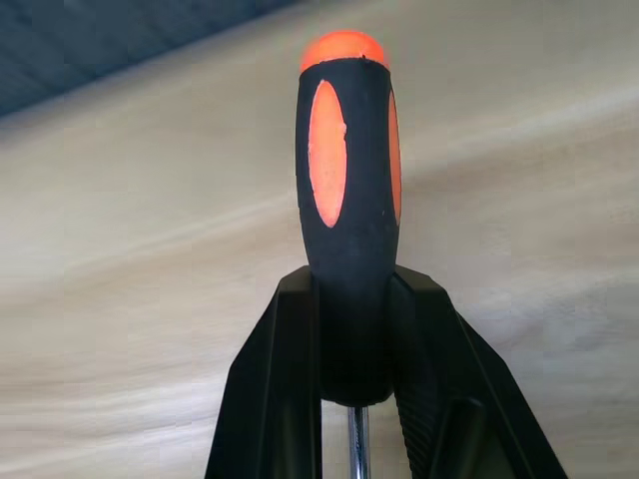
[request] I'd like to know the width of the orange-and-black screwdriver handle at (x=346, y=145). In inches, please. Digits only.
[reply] 1
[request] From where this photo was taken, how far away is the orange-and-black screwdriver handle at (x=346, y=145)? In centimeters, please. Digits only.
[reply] 8
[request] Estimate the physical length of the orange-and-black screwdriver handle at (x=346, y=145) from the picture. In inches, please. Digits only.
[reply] 3
